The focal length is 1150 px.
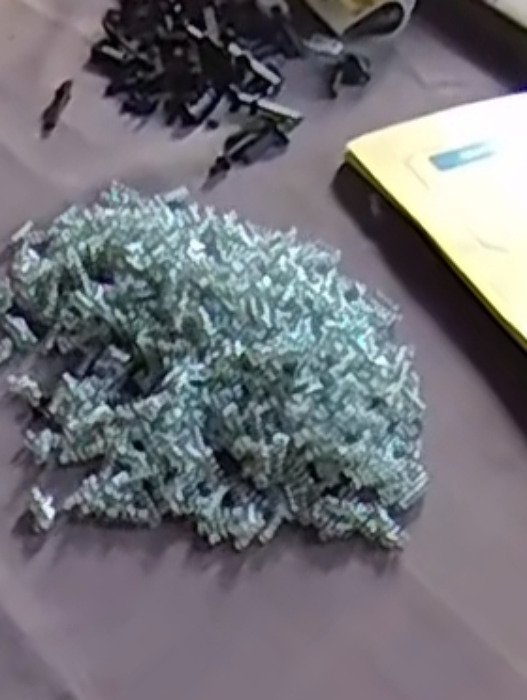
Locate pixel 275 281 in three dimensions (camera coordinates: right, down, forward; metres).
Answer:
(0.005, -0.028, 0.471)

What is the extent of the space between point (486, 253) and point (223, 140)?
0.148 metres

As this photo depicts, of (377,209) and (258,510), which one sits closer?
(258,510)

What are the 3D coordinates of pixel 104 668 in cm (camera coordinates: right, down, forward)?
(-5.0, 10.1, 37.1)

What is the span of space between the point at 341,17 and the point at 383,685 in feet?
1.293

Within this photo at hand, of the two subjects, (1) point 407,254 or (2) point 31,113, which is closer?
(1) point 407,254

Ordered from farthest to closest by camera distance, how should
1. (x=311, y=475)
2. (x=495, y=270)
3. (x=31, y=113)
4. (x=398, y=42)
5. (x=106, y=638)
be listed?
(x=398, y=42)
(x=31, y=113)
(x=495, y=270)
(x=311, y=475)
(x=106, y=638)

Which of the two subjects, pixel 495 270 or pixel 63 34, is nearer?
pixel 495 270

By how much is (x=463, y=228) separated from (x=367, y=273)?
0.049m

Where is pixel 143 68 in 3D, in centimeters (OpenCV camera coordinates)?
(-6.2, -14.7, 60.5)

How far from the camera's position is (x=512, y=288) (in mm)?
486

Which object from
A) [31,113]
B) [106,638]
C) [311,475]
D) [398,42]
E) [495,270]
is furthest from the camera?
[398,42]

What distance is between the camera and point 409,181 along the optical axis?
53.9 cm

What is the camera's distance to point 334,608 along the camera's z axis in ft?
1.273

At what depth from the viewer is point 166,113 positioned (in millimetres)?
581

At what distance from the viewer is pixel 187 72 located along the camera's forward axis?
1.953 ft

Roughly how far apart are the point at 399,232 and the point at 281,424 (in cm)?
13.3

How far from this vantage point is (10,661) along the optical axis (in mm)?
372

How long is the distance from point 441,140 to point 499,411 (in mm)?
164

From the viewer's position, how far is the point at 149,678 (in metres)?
0.368

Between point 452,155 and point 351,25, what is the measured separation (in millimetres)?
128

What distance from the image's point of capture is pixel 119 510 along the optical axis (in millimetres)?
411

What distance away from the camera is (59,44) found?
618 mm
